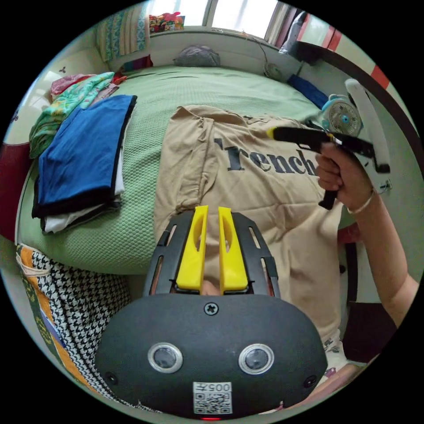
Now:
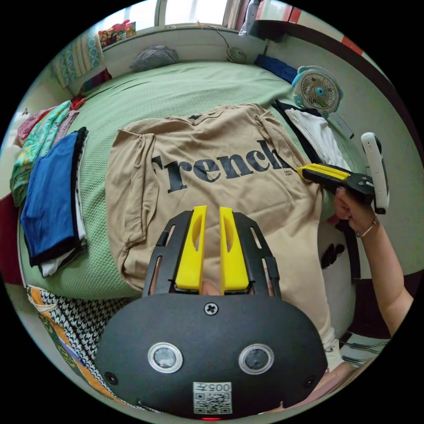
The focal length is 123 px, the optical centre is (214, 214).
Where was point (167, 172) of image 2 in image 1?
[227, 153]
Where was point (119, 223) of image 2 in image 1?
[173, 186]
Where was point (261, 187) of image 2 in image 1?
[301, 185]
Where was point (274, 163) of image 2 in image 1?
[308, 170]
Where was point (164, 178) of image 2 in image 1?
[224, 157]
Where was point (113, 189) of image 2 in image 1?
[170, 154]
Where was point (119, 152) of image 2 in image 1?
[178, 125]
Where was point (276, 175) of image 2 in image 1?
[311, 179]
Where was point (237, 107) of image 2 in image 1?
[280, 119]
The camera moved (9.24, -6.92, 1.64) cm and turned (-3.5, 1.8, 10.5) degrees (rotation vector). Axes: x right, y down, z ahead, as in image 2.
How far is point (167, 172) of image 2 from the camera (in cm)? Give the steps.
In image 1: (227, 153)
Lens distortion: too large to triangulate
Depth ≈ 23.7 cm
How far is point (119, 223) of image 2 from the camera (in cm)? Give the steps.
In image 1: (173, 186)
Lens distortion: too large to triangulate
Depth ≈ 20.3 cm
